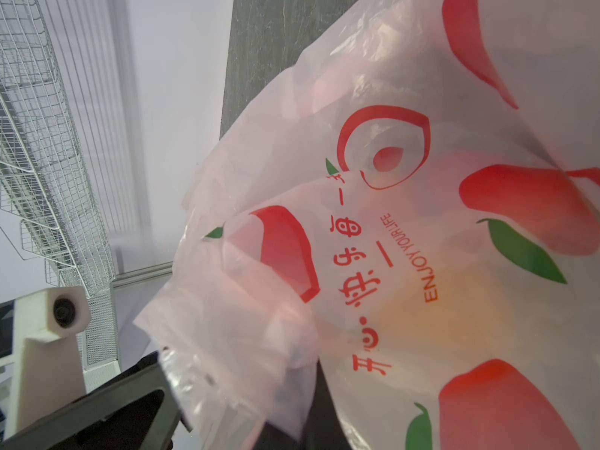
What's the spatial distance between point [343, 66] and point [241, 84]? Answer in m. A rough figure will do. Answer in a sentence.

Point [343, 66] and point [241, 84] are 0.35 m apart.

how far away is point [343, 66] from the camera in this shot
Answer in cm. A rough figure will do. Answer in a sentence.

The camera is separated from point [343, 66] by 17 cm.

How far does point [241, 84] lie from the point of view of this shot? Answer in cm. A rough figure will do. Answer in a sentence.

Point [241, 84] is at a depth of 45 cm.

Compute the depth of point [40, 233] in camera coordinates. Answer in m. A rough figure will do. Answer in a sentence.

From where the picture was taken, point [40, 233] is about 0.55 m away.

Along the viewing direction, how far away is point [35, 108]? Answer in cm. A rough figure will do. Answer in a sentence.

The range from the camera to point [35, 108] is 32 cm.

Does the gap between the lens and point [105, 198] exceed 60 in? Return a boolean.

false

